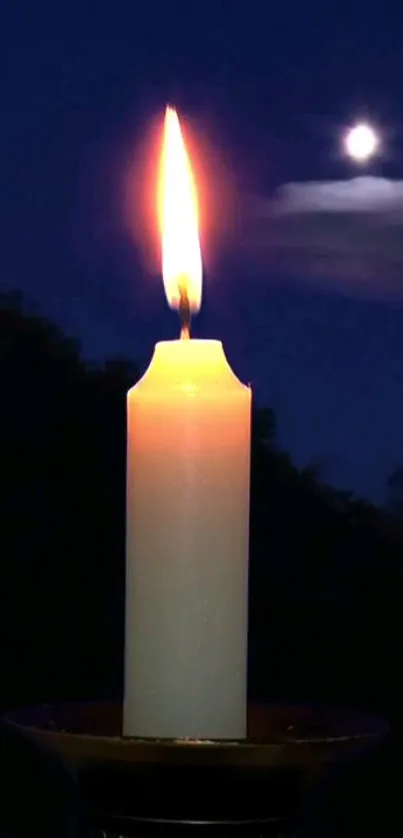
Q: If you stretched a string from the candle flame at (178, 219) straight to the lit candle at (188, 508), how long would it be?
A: ~6.4 cm
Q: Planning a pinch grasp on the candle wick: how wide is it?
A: ~0.2 cm
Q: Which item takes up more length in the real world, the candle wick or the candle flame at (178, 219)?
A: The candle flame
